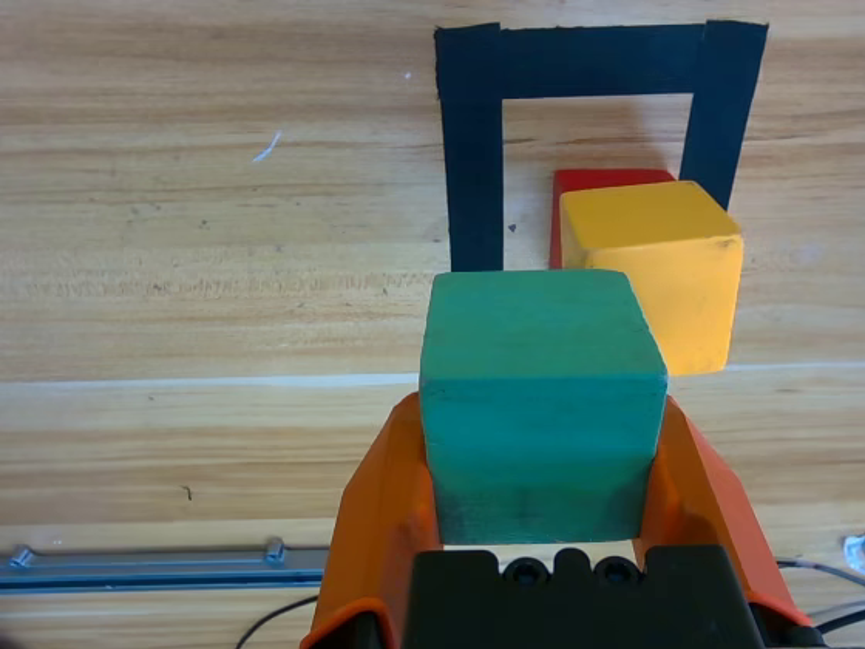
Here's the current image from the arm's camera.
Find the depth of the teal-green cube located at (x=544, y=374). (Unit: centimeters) 9.8
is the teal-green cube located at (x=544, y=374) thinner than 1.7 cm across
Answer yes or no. no
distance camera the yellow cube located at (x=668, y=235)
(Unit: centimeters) 14.4
